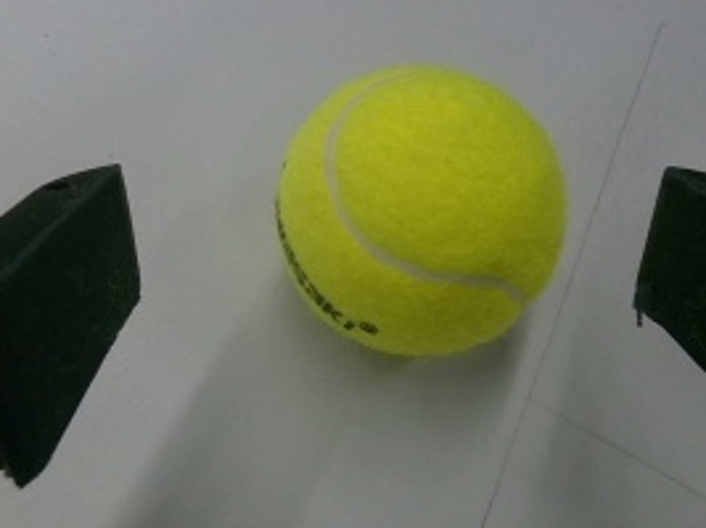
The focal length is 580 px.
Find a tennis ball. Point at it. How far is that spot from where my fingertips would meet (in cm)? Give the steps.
Where the fingertips would meet: at (376, 218), depth ≈ 10.8 cm
Tennis ball: at (424, 191), depth ≈ 10.5 cm
Ahead = object depth - fingertip depth = 10.5 - 10.8 = -0.3 cm
Right of the fingertips ≈ 0.9 cm
Down from the fingertips ≈ -0.5 cm
Total distance = √(ahead² + right² + down²) = √((-0.3)² + 0.9² + (-0.5)²) = 1.1 cm
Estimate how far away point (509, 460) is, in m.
0.143
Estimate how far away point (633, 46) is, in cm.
23.7
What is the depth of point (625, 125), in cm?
21.2
